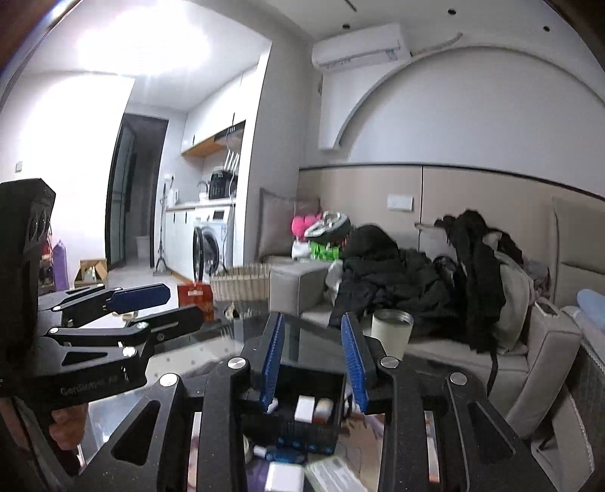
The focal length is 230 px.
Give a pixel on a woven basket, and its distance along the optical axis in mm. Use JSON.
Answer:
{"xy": [242, 284], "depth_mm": 1251}

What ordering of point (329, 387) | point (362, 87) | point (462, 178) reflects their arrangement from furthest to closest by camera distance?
point (362, 87), point (462, 178), point (329, 387)

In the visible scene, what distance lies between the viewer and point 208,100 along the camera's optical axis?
2.258 meters

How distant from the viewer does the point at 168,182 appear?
8.654 ft

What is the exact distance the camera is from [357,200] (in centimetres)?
162.8

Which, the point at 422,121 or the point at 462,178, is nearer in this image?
the point at 462,178

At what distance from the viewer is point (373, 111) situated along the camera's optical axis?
150.4cm

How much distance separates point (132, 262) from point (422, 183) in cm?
387.3

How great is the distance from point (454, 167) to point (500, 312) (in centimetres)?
101.8

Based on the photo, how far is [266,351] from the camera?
84 mm

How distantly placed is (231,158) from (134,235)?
2.348m

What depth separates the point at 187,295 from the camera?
1430mm

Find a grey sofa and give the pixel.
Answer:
[512, 381]

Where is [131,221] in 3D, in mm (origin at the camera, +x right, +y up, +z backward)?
(-2815, 636, -2739)

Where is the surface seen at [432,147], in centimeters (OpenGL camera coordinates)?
(80.9, 78.0, -128.2)

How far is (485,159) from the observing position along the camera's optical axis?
1072mm

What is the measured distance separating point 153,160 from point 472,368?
3.959m

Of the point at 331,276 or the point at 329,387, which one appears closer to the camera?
the point at 329,387

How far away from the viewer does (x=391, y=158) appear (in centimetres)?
146.6

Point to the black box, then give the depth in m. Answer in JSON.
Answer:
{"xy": [298, 412], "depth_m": 0.273}
